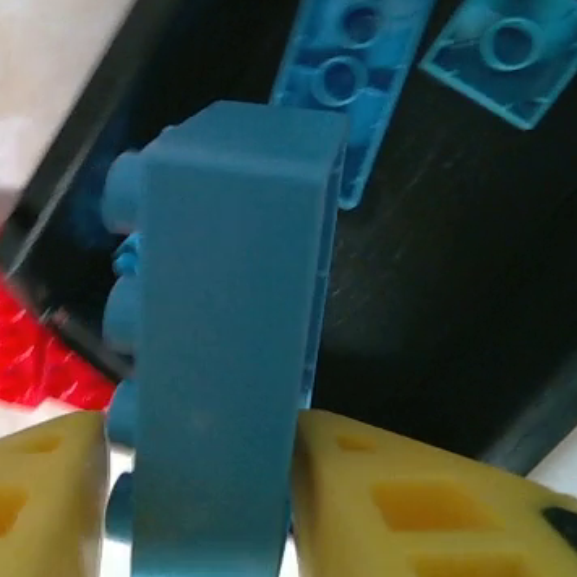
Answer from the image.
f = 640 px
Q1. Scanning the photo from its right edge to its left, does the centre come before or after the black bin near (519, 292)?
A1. after

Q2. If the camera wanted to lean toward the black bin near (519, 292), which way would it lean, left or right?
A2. right

